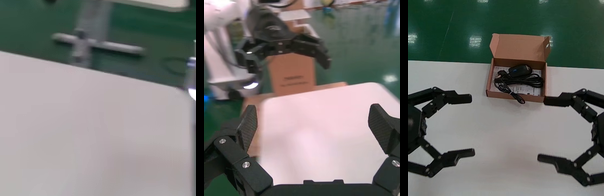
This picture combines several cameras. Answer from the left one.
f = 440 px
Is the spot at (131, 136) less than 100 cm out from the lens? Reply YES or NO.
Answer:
YES
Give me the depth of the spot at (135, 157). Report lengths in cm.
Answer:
71.1
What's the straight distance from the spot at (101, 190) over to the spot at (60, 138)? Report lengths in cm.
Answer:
12.9
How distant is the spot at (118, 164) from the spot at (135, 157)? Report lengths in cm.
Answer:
3.4
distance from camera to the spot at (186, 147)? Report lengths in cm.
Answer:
75.2
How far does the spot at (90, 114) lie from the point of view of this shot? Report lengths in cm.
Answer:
79.3
